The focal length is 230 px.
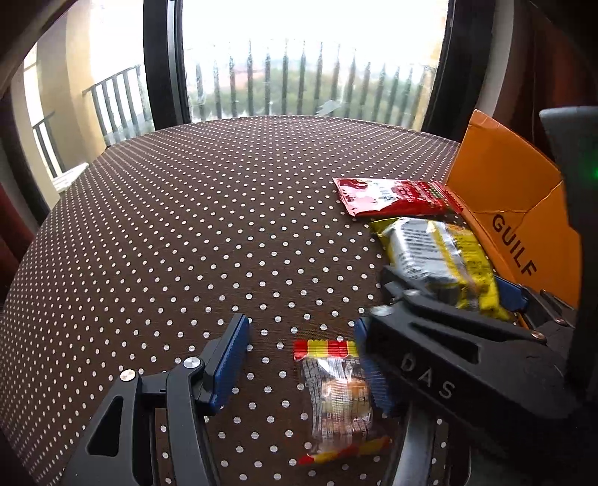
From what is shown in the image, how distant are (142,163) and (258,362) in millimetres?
315

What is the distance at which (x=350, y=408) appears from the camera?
0.10 meters

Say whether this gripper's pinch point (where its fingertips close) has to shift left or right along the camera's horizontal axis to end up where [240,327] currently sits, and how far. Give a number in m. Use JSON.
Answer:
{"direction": "left", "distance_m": 0.030}

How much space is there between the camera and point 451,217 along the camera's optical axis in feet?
0.72

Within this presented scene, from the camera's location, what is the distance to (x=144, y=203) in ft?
0.66

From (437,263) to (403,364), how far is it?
101mm

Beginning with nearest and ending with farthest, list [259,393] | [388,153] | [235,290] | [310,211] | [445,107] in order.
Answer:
1. [259,393]
2. [235,290]
3. [310,211]
4. [388,153]
5. [445,107]

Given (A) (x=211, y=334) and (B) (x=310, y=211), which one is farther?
(B) (x=310, y=211)

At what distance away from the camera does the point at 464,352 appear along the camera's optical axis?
59 millimetres

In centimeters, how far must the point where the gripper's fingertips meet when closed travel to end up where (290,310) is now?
1.3

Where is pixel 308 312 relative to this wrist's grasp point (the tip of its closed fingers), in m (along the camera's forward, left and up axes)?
(0.011, -0.005, -0.002)

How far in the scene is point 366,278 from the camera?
0.522 ft

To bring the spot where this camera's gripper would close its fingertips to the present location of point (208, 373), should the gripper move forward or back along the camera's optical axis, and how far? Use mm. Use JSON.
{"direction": "back", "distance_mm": 59}

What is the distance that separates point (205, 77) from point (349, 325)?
0.62m

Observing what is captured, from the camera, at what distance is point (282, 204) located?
0.667 feet

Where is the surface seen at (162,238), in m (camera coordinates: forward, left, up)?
(0.173, 0.122, 0.014)

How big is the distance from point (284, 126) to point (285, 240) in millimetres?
249

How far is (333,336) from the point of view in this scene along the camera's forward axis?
132 mm

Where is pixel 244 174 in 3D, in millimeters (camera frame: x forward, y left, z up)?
(233, 62, 88)

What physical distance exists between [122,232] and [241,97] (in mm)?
499

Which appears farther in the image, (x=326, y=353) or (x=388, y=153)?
(x=388, y=153)

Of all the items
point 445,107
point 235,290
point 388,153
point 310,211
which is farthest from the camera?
point 445,107

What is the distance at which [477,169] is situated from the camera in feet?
0.66

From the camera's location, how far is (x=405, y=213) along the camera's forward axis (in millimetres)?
208

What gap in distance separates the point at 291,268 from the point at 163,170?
220 millimetres

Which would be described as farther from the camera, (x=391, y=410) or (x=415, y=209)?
(x=415, y=209)

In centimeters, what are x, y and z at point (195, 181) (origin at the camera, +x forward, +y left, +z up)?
(22.3, 11.6, 8.0)
